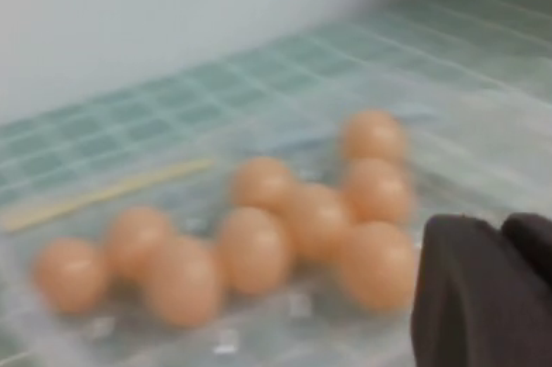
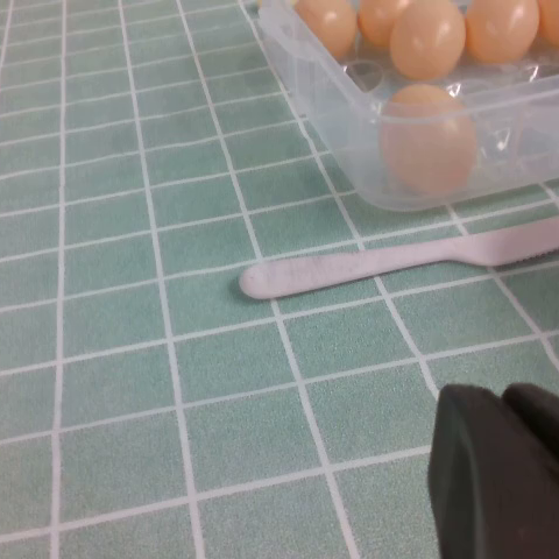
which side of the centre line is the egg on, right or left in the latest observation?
Right.
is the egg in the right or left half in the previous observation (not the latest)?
Left.
